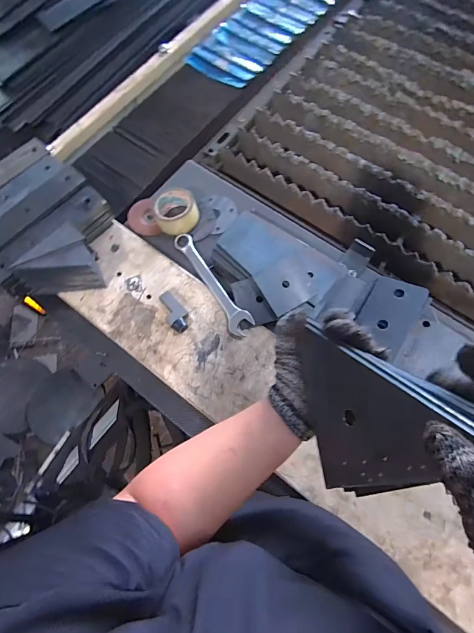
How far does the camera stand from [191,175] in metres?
0.870

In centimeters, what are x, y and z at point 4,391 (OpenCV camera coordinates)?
(-101.8, 32.7, 151.2)

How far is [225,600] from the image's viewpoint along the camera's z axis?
21.9 cm

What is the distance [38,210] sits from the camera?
0.727m

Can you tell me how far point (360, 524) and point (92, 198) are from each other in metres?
0.820

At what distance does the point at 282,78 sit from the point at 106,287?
791 millimetres

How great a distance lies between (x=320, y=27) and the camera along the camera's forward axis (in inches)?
42.23

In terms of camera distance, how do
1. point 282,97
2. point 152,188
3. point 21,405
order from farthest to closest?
point 21,405
point 282,97
point 152,188

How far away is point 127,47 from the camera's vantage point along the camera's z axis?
192.9 centimetres

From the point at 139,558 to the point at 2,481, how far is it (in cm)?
153.2

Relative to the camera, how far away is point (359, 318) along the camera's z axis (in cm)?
71.6

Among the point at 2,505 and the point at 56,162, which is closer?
the point at 56,162

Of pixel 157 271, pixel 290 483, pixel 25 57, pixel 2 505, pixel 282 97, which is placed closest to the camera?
pixel 290 483

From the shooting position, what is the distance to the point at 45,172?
2.462 ft

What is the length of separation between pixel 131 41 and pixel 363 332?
7.606ft

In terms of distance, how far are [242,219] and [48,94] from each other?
6.045 ft

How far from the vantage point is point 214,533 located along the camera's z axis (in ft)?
1.230

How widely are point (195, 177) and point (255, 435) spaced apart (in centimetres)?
69.1

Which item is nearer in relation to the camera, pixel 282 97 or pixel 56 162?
pixel 56 162

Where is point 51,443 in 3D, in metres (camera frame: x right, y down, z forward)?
(-0.770, 0.528, 1.434)

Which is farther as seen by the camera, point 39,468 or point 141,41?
point 141,41

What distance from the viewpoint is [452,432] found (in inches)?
8.88

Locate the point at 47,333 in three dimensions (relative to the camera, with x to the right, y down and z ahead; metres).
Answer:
(-0.874, 0.077, 1.596)
